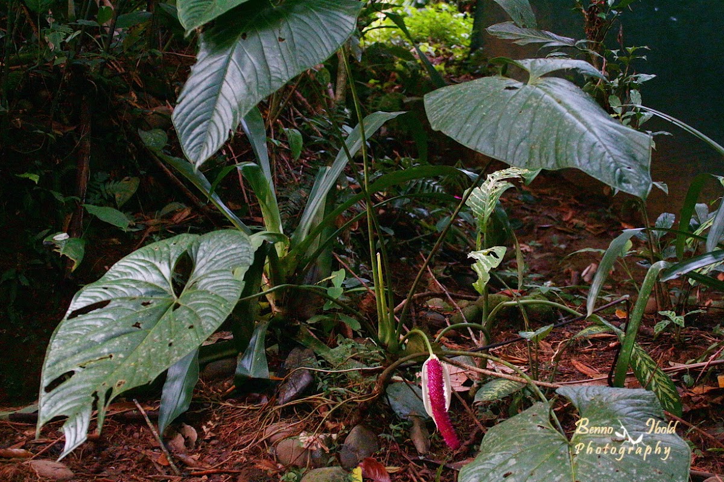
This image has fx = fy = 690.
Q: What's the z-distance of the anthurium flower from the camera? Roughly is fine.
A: about 111 centimetres
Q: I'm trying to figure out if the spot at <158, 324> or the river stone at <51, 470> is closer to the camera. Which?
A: the spot at <158, 324>
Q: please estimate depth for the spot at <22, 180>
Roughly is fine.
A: about 168 centimetres
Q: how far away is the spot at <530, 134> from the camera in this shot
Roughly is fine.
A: about 93 centimetres
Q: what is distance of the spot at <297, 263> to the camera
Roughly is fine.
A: about 157 centimetres
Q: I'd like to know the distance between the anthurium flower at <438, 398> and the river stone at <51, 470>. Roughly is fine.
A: about 69 centimetres
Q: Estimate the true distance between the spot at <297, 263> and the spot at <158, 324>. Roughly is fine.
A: about 59 centimetres
